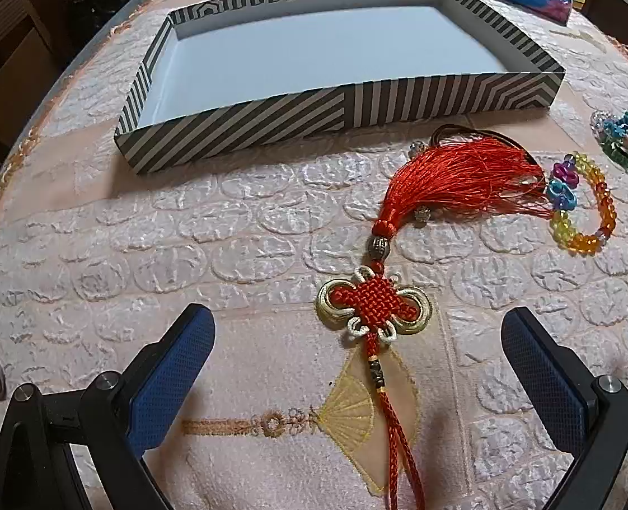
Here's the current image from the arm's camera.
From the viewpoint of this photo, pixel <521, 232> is 0.167 m away.
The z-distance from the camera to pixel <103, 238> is 0.189 m.
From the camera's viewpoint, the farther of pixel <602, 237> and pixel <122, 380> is pixel <602, 237>.
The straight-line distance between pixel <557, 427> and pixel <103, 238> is 0.236 m.
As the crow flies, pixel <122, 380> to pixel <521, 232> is 0.194 m.
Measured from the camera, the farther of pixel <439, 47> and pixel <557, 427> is pixel <439, 47>.
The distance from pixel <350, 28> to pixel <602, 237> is 0.291 m.
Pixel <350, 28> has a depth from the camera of 0.286 m.
